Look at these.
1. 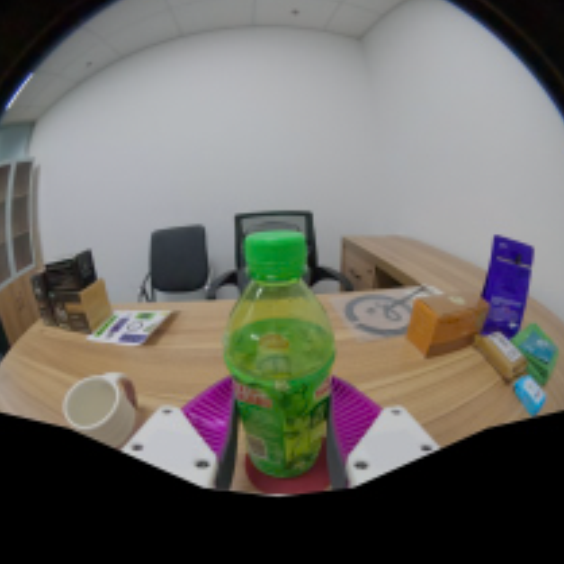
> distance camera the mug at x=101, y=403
About 161 mm.
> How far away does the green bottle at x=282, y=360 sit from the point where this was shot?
About 97 mm.
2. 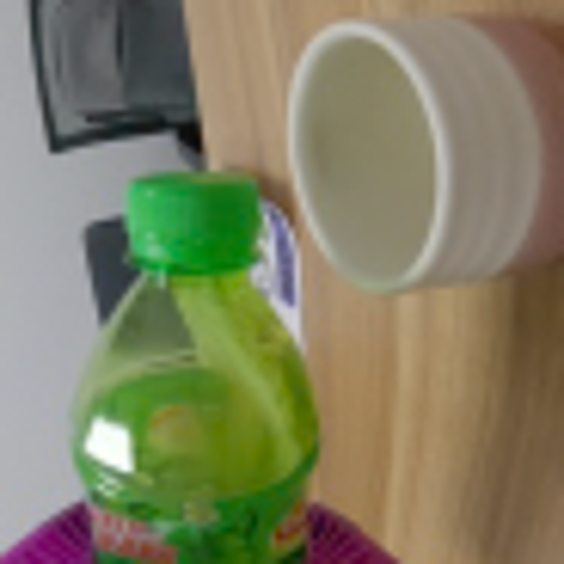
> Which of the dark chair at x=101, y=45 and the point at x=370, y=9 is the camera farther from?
The dark chair at x=101, y=45.
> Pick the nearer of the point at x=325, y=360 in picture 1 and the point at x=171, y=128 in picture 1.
The point at x=325, y=360 in picture 1.
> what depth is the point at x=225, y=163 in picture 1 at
About 1372 mm.
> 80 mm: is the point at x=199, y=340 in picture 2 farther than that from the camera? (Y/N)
Y.
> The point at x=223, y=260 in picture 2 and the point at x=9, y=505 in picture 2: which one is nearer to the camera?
The point at x=223, y=260 in picture 2.
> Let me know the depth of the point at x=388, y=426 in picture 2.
About 301 mm.
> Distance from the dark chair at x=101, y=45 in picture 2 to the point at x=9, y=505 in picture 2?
About 1504 mm.
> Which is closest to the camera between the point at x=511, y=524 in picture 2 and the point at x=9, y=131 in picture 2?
The point at x=511, y=524 in picture 2.
